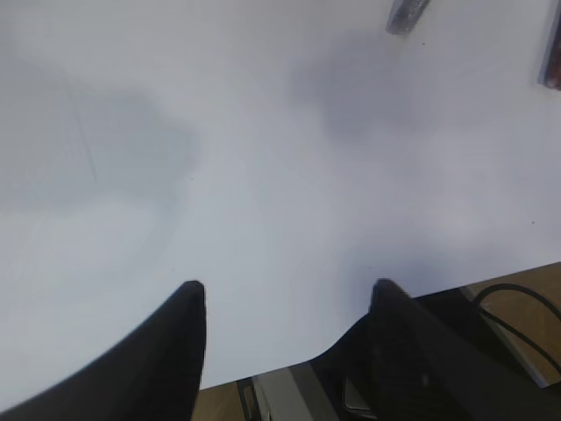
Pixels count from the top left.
is pixel <147, 228> closer than 10 cm to the camera
Answer:
no
Using depth, how far is pixel <147, 228> from pixel <321, 353>? Measure in centimetres. Just the number.
Answer:
13.9
Judging by depth only, is pixel <7, 241> nearer to the viewer than pixel <61, 396>?
Answer:
no
Based on this photo, what's the distance between pixel <7, 241> and pixel <39, 32>? Measure in centimetres. Just the number.
Answer:
11.9
please estimate depth for pixel <39, 32>
Measure in centimetres. Just the number.
Answer:
24.1
Could you tell me how far apart pixel <190, 98> and pixel <61, 396> really are? Measure in centimetres. Just the number.
Answer:
21.2
Tell me how far into the scene pixel <190, 98> sits, measured from the camera. Measure in centimetres. Just the number.
Answer:
25.9
distance from camera to pixel <130, 322>? Measure in centimetres. Just the number.
Answer:
26.5
